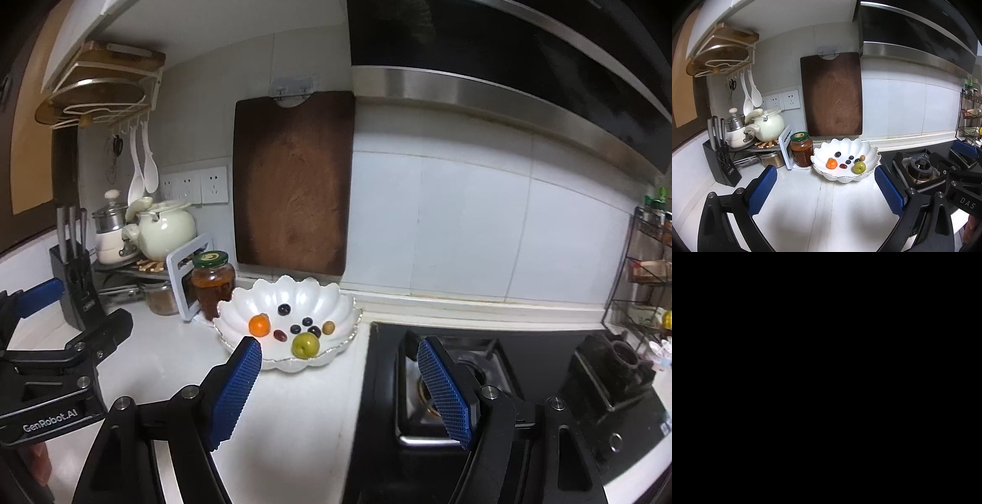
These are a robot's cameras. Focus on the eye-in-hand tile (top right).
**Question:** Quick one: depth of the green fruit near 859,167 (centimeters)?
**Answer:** 42.2 cm, roughly.

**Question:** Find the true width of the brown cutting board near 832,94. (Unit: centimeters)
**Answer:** Around 26.9 cm, I'd say.

